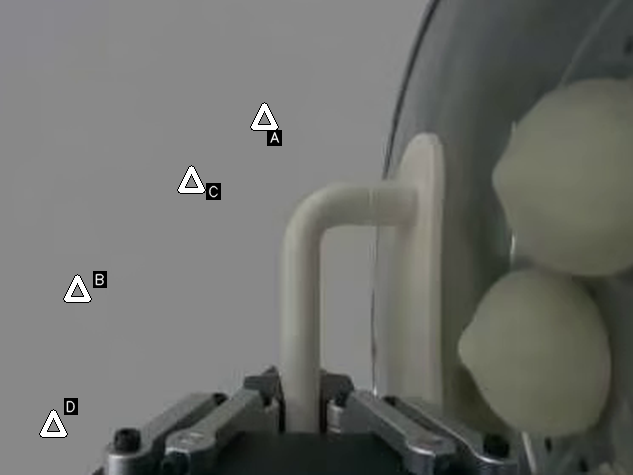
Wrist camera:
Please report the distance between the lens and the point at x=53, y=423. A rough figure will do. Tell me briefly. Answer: Close to 17 in.
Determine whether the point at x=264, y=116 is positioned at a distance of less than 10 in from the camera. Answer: Nope.
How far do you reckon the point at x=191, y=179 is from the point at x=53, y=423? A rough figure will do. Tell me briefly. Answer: About 9 in apart.
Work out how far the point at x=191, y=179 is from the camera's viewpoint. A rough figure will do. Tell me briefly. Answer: Approximately 18 in.
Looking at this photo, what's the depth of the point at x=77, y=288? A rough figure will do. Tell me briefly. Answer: That's 18 in.
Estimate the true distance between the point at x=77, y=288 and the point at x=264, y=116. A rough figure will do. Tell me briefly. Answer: They're about 8 in apart.
